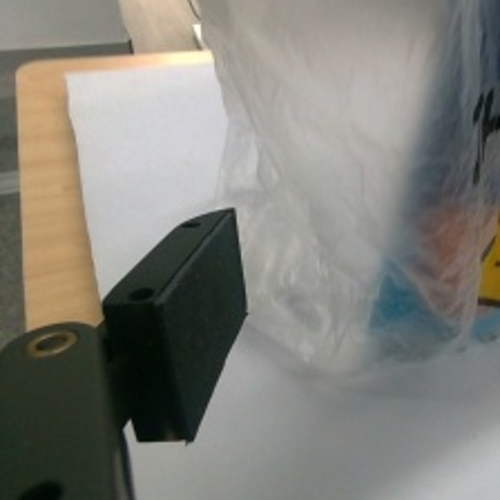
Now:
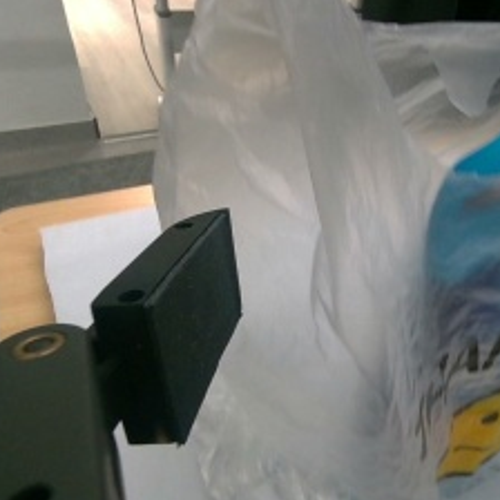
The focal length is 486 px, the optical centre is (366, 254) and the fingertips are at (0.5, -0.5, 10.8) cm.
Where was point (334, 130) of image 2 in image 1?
out of view
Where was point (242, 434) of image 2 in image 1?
[262, 257]
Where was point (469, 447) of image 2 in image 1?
out of view
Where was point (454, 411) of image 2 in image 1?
out of view
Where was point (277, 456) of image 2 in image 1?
[301, 269]
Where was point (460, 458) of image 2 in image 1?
out of view
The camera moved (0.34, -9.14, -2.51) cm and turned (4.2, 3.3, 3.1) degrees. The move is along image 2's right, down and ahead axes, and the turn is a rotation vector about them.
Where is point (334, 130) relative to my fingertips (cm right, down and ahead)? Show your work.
In image 1: out of view, so can't triangulate
Depth ~ 12.4 cm
Right of the camera = (x - centre x) * depth / focal length = (334 - 366) * 12.4 / 486 = -0.8 cm
Down from the camera = (y - centre y) * depth / focal length = (130 - 254) * 12.4 / 486 = -3.2 cm
From the fingertips = (right, down, depth) - fingertips = (-0.8, -3.2, 12.4) - (0.5, -0.5, 10.8) = (-1.3, -2.7, 1.6) cm
Between the fingers? no
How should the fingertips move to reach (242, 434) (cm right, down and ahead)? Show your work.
In image 1: (262, 257)
Lens distortion: small
With the camera's turn undone = (262, 257) rotated by (-4.2, -3.3, -3.1) degrees = (233, 299)
Shift in y = 299 - 434 = -135 px
Pixels from centre = 299 - 254 = 45 px
Depth = (focal length * move down - pixels from centre * move ahead) / shift = (486 * (-9.14) - 45 * (-2.51)) / (-135) = (-4442.04 - (-112.95)) / (-135) = -4329.09 / (-135) = 32.1 cm
Right of the camera = (x - centre x) * depth / focal length = (242 - 366) * 32.1 / 486 = -8.2 cm
Down from the camera = (y - centre y) * depth / focal length = (434 - 254) * 32.1 / 486 = 11.9 cm
From the fingertips = (right, down, depth) - fingertips = (-8.2, 11.9, 32.1) - (0.5, -0.5, 10.8) = (-8.7, 12.4, 21.3) cm
Between the fingers? no
